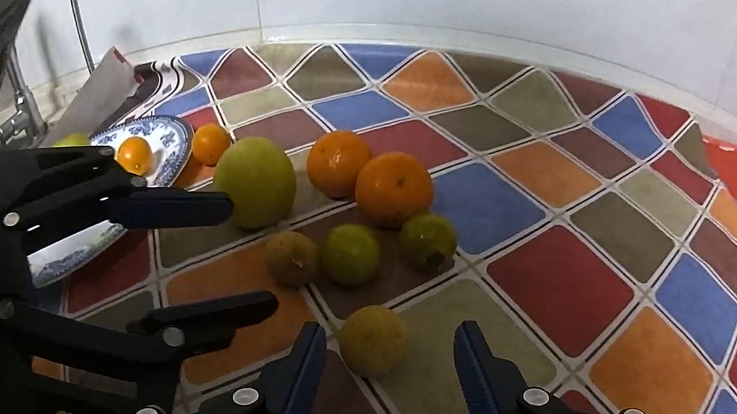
Question: Gust hitting the blue-and-white plate at pixel (167, 135) on its centre-facing side: would it move right or left in the photo?
Answer: left

Question: Is the pixel column number of the blue-and-white plate at pixel (167, 135) lower than that of the image's centre column?
Answer: yes

